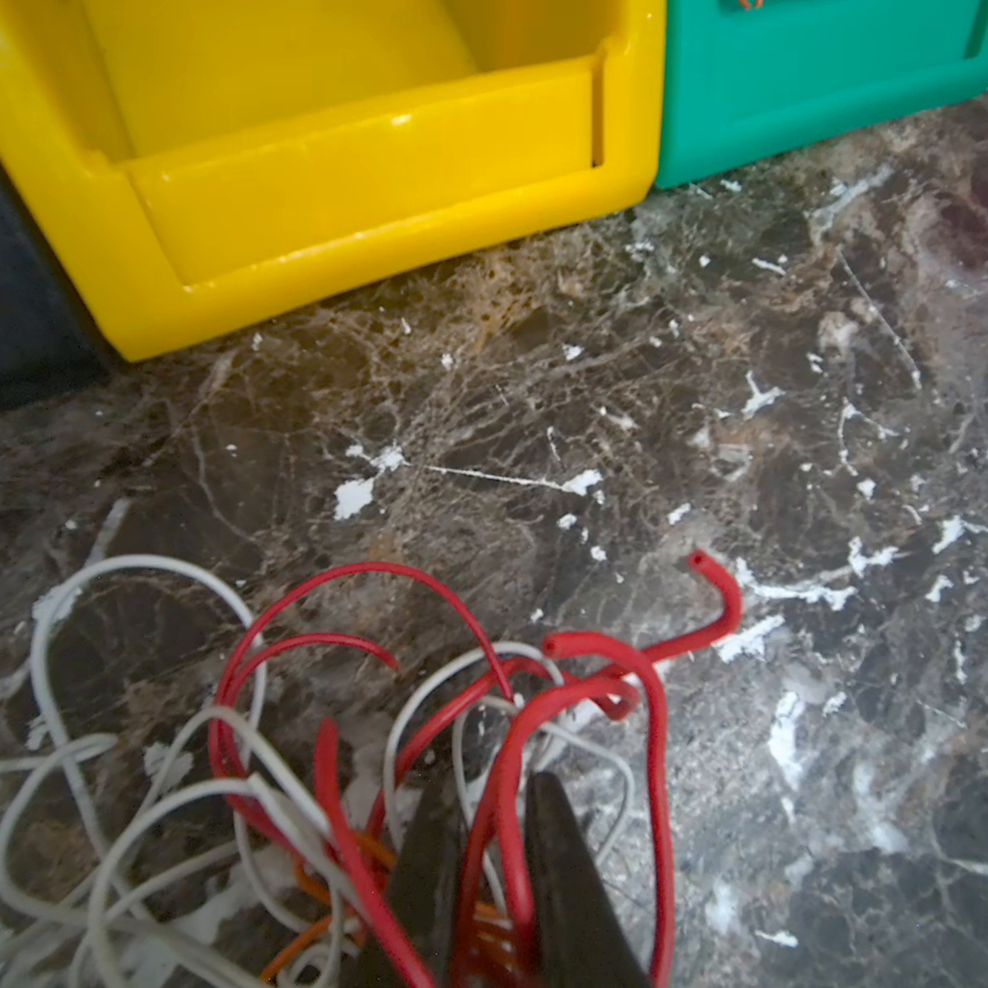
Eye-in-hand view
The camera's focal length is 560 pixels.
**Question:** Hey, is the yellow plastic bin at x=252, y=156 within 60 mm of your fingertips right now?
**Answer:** no

